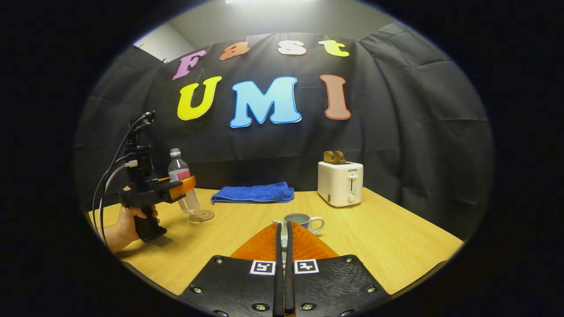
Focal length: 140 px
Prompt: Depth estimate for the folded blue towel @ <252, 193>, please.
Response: 0.579 m

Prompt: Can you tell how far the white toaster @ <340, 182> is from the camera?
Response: 0.429 m

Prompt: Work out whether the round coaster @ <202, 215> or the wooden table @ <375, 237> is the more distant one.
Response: the round coaster

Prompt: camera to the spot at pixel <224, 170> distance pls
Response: 0.678 m

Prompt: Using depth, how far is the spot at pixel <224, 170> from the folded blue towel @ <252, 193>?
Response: 0.219 m

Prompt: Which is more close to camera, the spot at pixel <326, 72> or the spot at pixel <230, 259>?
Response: the spot at pixel <230, 259>

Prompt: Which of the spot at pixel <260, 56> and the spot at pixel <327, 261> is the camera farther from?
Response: the spot at pixel <260, 56>

